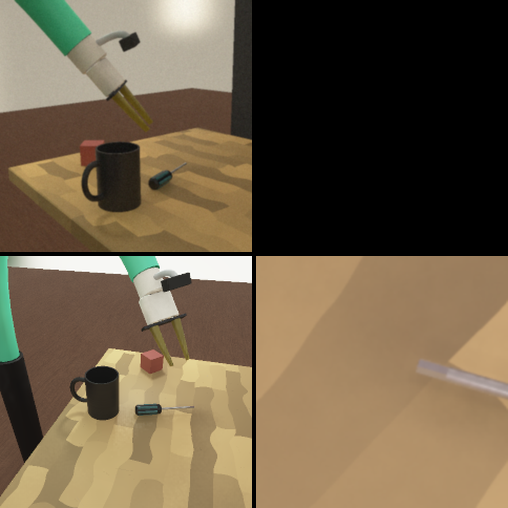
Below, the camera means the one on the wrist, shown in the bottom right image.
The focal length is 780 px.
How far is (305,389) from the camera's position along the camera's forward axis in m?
0.266

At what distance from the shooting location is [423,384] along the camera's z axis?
0.263 meters

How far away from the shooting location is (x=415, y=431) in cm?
25.7

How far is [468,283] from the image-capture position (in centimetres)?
27.6

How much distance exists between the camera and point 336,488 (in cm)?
25.2
